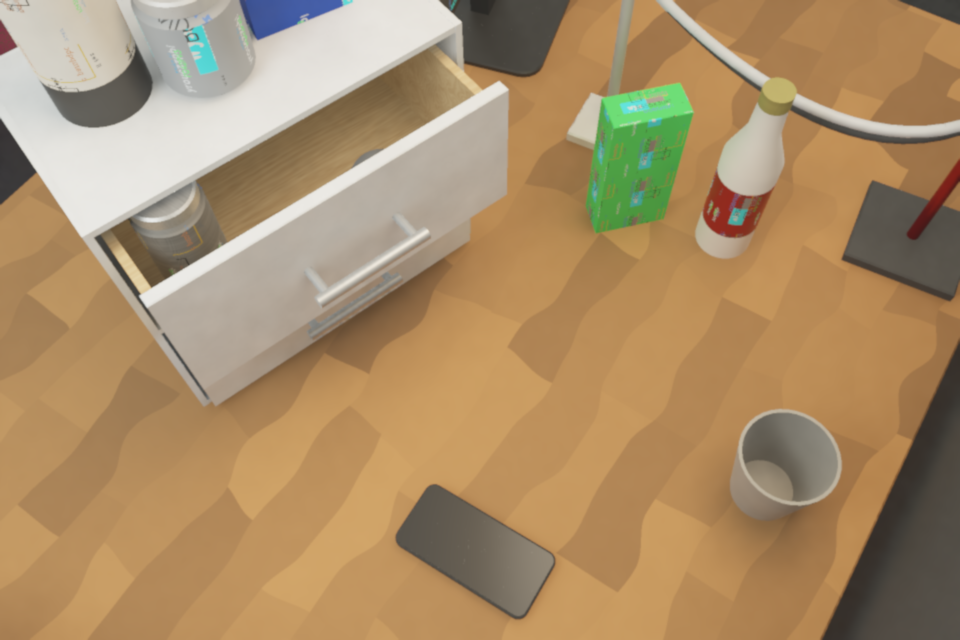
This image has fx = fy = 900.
Q: Measure the straight-line distance from the cup seen at [783, 464] to the point at [412, 517]. [m] No need to be exact. Digits only.
A: 0.36
Q: Which of these is closer to the viewer: the point at [703, 218] or the phone seen at [476, 551]?
A: phone seen at [476, 551]
Q: Estimate how far from the lens the bottle seen at [746, 175] is. [m] No need to be exact. Digits only.
A: 0.87
Q: So how far away from us is the cup seen at [783, 464] in this picture in m? No need to be exact. Digits only.
A: 0.86
Q: Depth reading at the box seen at [637, 156] in m? No need to be exact. Digits only.
A: 0.90
Q: How far does the camera sit from the point at [483, 66] in m? No need to be exact. Digits only.
A: 1.12
